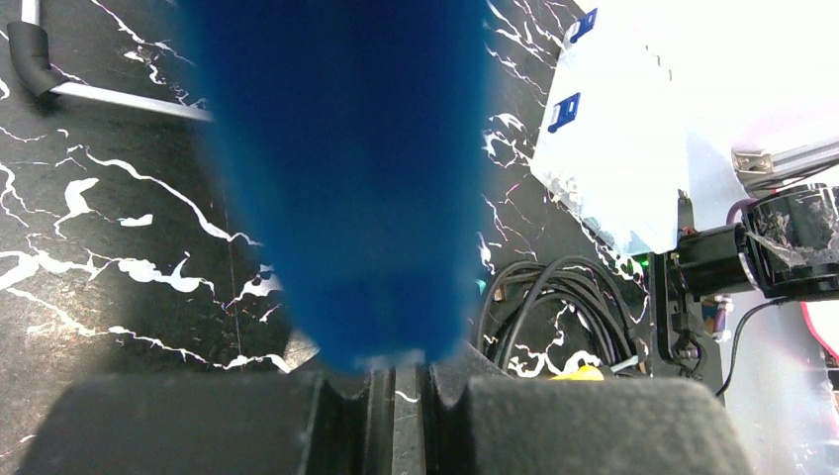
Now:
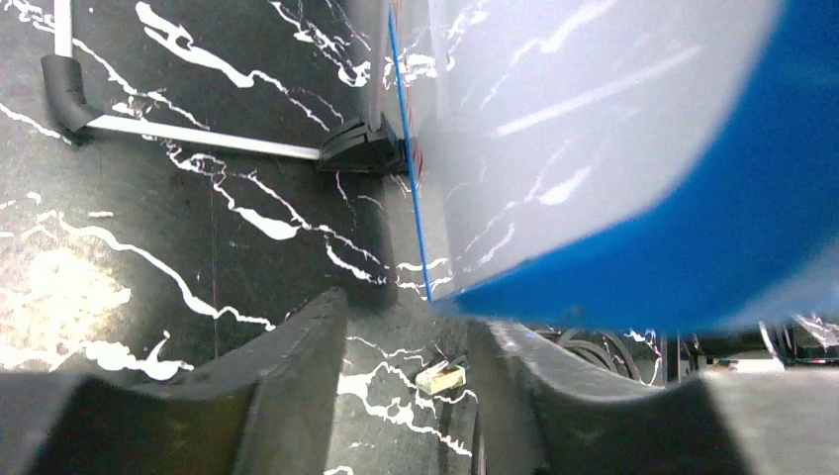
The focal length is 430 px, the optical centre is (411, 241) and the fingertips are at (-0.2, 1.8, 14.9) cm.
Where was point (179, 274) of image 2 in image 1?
[194, 202]
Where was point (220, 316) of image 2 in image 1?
[233, 239]
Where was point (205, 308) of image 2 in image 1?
[219, 232]
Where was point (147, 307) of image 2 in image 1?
[168, 230]
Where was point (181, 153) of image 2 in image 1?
[188, 97]
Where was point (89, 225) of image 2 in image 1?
[112, 157]
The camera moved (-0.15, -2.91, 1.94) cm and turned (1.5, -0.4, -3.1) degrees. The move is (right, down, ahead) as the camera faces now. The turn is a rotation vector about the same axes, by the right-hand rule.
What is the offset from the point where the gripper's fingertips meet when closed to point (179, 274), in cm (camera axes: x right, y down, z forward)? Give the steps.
Same point in image 1: (194, 202)
Lens distortion: small
Corrected for the turn = (194, 202) rotated by (-1.5, 0.4, 3.1) degrees = (200, 202)
Shift in y = 202 − 274 = -72 px
Pixels from centre = 202 − 241 = -39 px
Depth = (focal length × move down − pixels from centre × move ahead) / shift = (430 × (-2.91) − (-39) × 1.94) / (-72) = (-1251.3 − (-75.66)) / (-72) = -1175.64 / (-72) = 16.3 cm
Right of the camera ≈ -9.0 cm
Down from the camera ≈ 1.3 cm
From the fingertips = (right, down, depth) − fingertips = (-9.0, 1.3, 16.3) − (-0.2, 1.8, 14.9) = (-8.8, -0.5, 1.4) cm
Between the fingers? no
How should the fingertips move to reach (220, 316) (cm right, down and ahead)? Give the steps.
Same point in image 1: (233, 239)
Lens distortion: small
Corrected for the turn = (233, 239) rotated by (-1.5, 0.4, 3.1) degrees = (237, 241)
Shift in y = 241 − 316 = -75 px
Pixels from centre = 241 − 241 = 0 px
Depth = (focal length × move down − pixels from centre × move ahead) / shift = (430 × (-2.91) − 0 × 1.94) / (-75) = (-1251.3 − 0) / (-75) = -1251.3 / (-75) = 16.7 cm
Right of the camera = (x − centre x) × depth / focal length = (220 − 411) × 16.7 / 430 = -7.4 cm
Down from the camera = (y − centre y) × depth / focal length = (316 − 241) × 16.7 / 430 = 2.9 cm
From the fingertips = (right, down, depth) − fingertips = (-7.4, 2.9, 16.7) − (-0.2, 1.8, 14.9) = (-7.2, 1.1, 1.8) cm
Between the fingers? no
